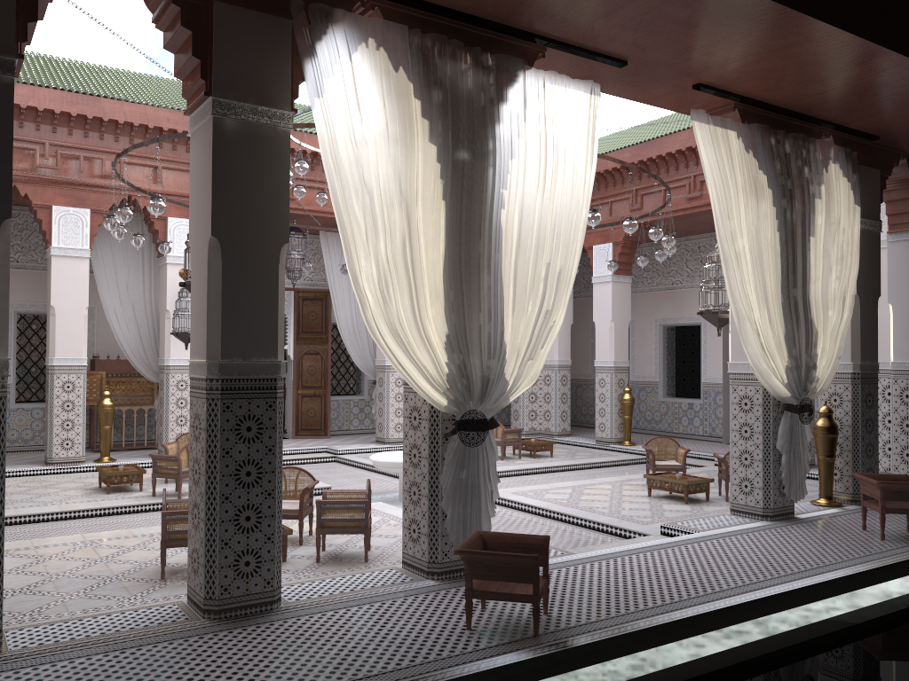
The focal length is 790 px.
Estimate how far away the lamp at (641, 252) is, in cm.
544.3
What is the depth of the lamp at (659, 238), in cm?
513.7
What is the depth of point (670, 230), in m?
4.774
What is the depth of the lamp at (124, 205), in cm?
376.8
